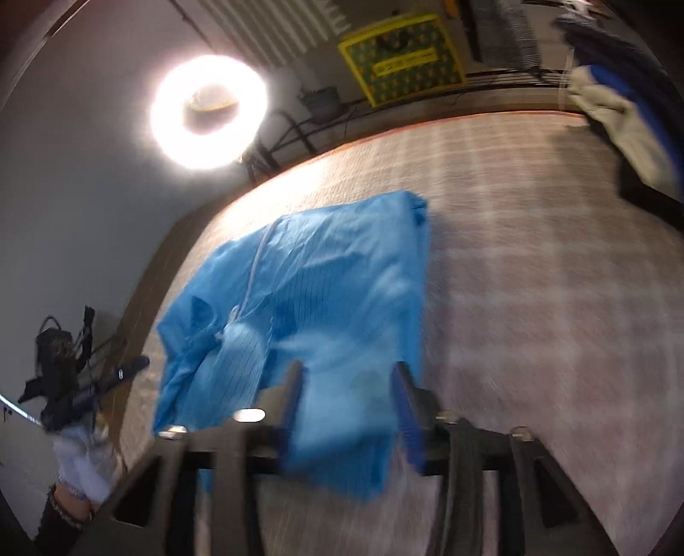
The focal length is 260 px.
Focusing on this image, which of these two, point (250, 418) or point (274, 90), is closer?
point (250, 418)

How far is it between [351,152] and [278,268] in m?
0.273

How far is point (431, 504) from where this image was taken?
0.106 m

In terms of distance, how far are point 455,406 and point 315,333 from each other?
9.9 centimetres

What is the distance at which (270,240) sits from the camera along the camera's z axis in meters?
0.247

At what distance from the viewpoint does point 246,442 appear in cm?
6.4

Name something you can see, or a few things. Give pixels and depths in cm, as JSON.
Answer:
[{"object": "garment", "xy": [324, 291], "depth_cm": 18.0}]

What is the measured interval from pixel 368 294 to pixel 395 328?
0.030 meters

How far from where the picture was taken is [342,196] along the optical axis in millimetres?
312

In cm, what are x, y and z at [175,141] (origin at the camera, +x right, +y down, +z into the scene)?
(-40.2, -36.5, 46.1)

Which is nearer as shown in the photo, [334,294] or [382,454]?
[382,454]

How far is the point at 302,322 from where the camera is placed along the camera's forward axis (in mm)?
180

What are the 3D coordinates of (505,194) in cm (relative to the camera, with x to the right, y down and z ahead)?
(14.9, -9.1, 19.7)

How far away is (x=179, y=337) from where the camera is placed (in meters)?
0.268

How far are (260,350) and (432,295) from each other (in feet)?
0.419

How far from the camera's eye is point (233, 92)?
445 millimetres

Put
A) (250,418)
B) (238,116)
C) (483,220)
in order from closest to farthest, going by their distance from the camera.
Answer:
(250,418)
(483,220)
(238,116)

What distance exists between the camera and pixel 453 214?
0.213 m
